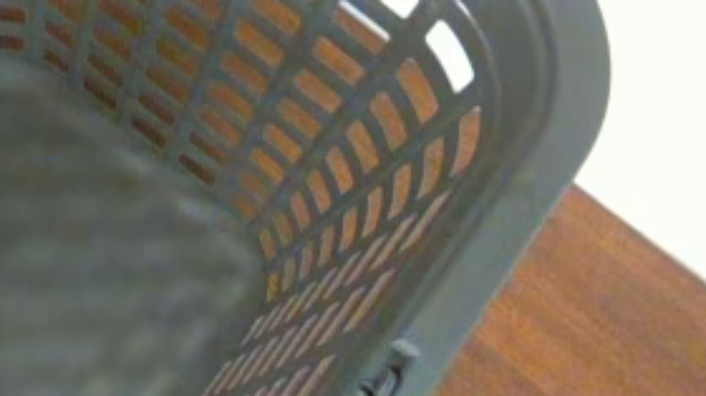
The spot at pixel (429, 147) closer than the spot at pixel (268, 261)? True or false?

True

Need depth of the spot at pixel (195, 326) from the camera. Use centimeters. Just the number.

45.4

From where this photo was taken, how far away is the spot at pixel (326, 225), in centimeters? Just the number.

42.0

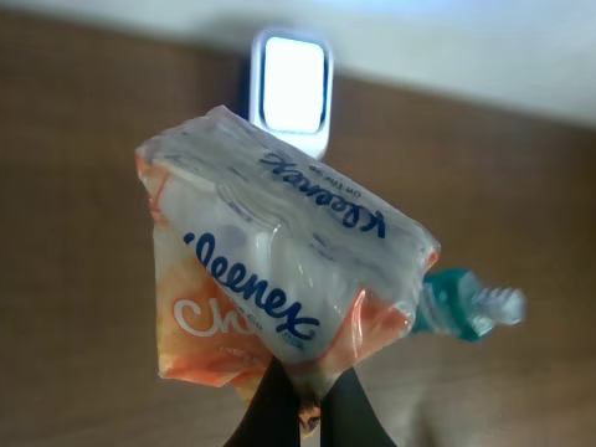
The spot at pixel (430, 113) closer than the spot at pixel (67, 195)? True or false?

False

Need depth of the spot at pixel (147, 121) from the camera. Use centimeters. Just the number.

42.5

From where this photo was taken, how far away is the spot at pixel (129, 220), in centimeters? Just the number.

40.4

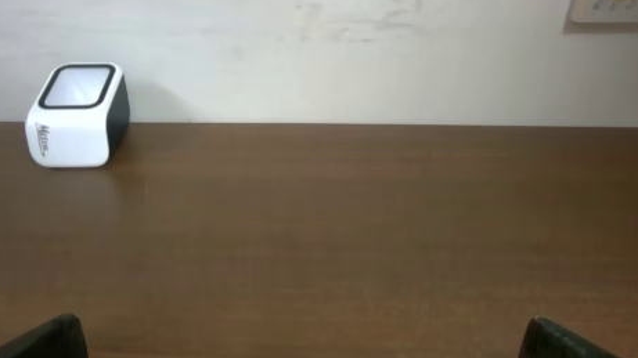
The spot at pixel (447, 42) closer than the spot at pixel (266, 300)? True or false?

False

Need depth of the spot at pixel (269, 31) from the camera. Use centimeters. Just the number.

56.8

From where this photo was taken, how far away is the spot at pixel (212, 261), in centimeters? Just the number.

37.0

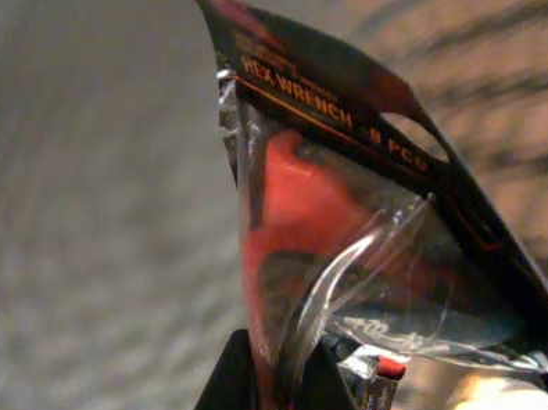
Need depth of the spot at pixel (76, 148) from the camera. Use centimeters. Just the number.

26.5

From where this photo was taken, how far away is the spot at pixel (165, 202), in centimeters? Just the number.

27.8

